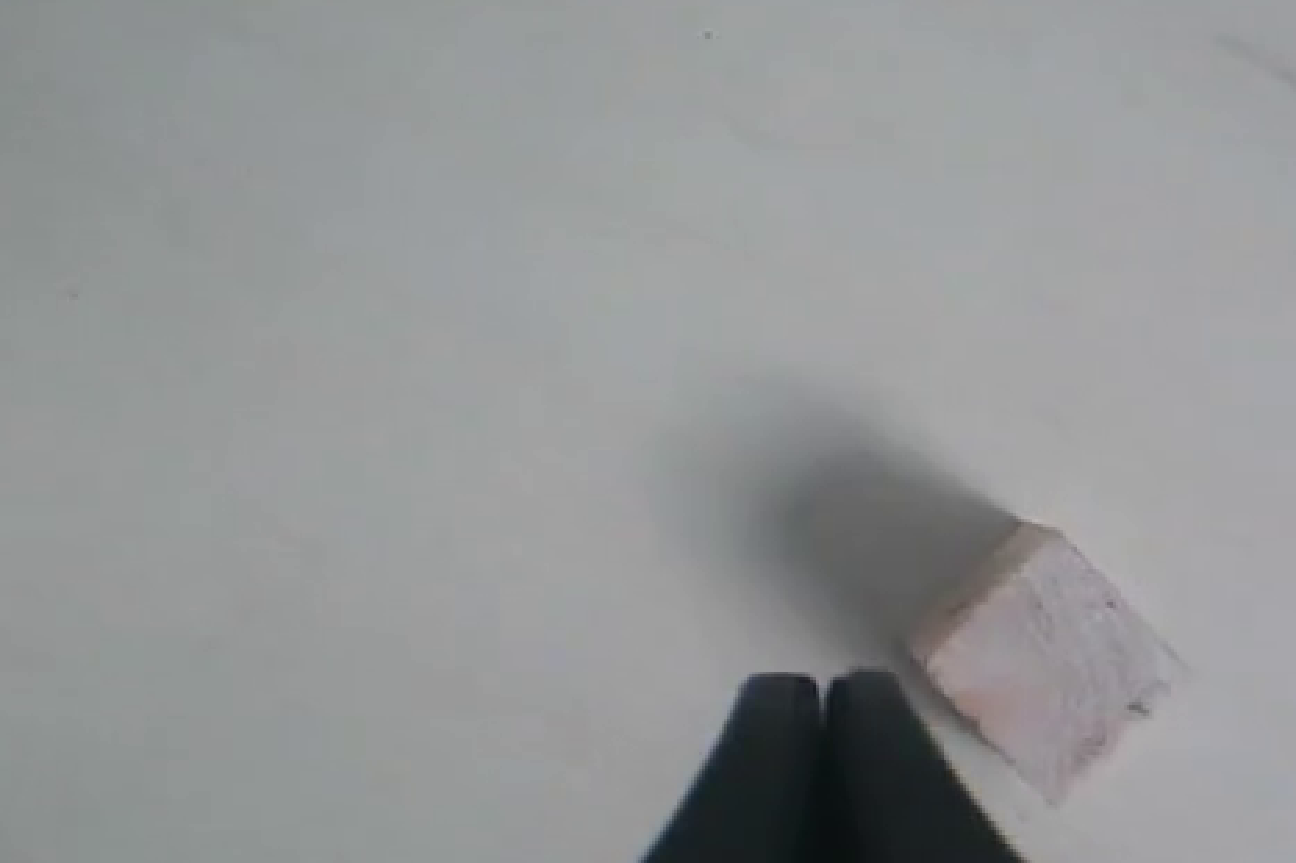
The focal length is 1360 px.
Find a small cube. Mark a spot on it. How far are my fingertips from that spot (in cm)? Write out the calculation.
Where the fingertips would meet: at (824, 783), depth ≈ 12.0 cm
Small cube: at (1047, 659), depth ≈ 26.9 cm
Ahead = object depth - fingertip depth = 26.9 - 12.0 = 14.9 cm
Right of the fingertips ≈ 4.6 cm
Down from the fingertips ≈ 1.7 cm
Total distance = √(ahead² + right² + down²) = √(14.9² + 4.6² + 1.7²) = 15.7 cm
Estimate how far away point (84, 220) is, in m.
0.308
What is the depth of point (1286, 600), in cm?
30.8
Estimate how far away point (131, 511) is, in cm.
30.7
